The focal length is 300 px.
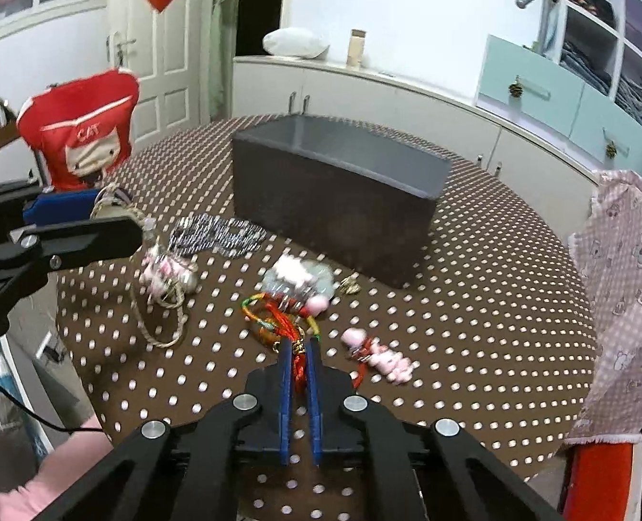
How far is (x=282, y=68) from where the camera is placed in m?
1.010

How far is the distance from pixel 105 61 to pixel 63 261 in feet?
6.099

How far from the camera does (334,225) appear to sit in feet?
0.599

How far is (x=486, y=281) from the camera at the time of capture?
0.208 metres

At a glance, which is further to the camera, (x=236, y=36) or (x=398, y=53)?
(x=236, y=36)

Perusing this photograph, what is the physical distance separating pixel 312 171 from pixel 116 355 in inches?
5.92

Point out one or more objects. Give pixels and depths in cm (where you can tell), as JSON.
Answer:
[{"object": "grey bead chain", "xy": [214, 238]}, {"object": "clear pink-topped ornament", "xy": [298, 274]}, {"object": "red-covered chair", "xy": [80, 128], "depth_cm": 63.7}, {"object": "brown polka-dot tablecloth", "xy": [465, 305], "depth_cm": 18.5}, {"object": "pink charm string", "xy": [377, 353]}]

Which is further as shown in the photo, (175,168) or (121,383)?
(175,168)

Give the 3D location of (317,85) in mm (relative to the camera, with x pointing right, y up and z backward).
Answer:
(-1, 669, -991)

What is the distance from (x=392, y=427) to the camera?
0.226 ft

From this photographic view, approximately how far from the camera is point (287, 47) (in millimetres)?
1176

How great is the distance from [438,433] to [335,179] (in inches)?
5.43

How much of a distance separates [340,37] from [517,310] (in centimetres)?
159.2

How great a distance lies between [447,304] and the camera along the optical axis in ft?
0.601

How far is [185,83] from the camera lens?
1.725 metres

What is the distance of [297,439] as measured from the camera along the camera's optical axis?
0.110 metres

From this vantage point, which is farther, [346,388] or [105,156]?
[105,156]

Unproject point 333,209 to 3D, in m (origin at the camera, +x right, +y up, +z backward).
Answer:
(0.008, 0.031, -0.177)
